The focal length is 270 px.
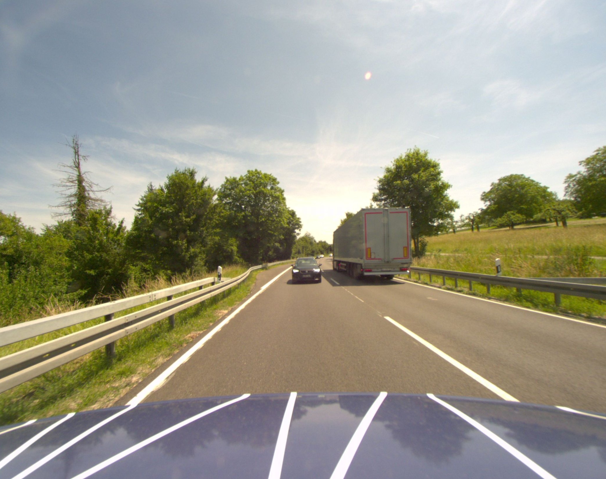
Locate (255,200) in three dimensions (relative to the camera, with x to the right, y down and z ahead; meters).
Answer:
(-7.11, -5.68, 39.81)

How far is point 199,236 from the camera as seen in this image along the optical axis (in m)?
18.6

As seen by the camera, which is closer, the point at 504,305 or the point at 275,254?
the point at 504,305

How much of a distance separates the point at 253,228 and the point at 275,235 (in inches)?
190

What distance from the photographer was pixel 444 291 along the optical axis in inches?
458

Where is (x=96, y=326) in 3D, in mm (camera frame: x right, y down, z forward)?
(-2975, 1250, 3643)

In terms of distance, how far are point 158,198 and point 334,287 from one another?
1193 centimetres

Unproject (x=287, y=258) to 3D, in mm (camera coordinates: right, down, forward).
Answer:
(-4431, 5351, 74109)

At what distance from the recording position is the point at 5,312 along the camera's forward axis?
914 centimetres

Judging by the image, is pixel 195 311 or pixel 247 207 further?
pixel 247 207

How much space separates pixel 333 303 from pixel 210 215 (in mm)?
12357

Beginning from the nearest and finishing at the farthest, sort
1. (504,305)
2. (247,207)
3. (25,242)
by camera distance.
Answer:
1. (504,305)
2. (25,242)
3. (247,207)

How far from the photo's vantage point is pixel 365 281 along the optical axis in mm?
14813

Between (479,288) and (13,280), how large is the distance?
67.8 ft

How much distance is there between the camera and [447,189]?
2558 centimetres

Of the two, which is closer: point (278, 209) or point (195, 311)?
point (195, 311)

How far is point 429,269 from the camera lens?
49.1ft

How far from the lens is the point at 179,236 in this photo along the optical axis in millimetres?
16426

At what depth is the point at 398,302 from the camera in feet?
29.8

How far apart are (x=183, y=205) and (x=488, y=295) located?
16.9 metres

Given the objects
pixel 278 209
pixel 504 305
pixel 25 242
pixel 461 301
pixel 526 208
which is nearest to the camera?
pixel 504 305

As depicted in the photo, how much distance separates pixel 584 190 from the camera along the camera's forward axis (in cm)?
4243

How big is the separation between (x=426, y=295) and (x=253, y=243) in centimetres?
3042
